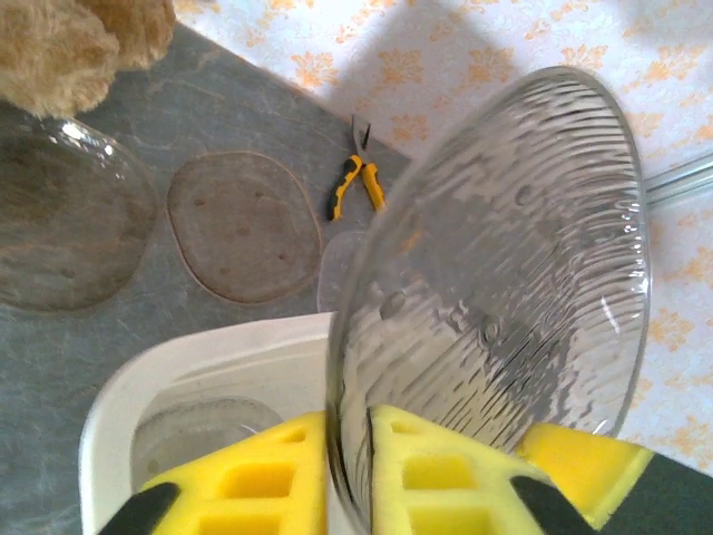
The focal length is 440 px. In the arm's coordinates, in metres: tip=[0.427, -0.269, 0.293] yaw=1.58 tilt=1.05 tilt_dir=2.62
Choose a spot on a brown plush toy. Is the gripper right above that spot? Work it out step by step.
Brown plush toy: pixel (65, 49)
Where the gripper would land: (91, 445)
Offset right in the image ≈ -0.074 m
Offset up in the image ≈ 0.194 m
Image right, in the arm's axes = (cos(yaw), sin(yaw)) = (cos(1.58), sin(1.58)) = (-0.009, 1.000)
Image up, in the arm's axes = (-sin(yaw), cos(yaw)) = (-1.000, -0.009)
Move = offset right × image right + offset up × image up = -0.074 × (-0.009, 1.000) + 0.194 × (-1.000, -0.009) = (-0.193, -0.076) m
New position = tip + move = (0.427, -0.269) + (-0.193, -0.076) = (0.234, -0.345) m
Distance to move = √((-0.193)² + (-0.076)²) = 0.207 m
Lined up (within 0.02 m)? 0.207 ≥ 0.02, so no
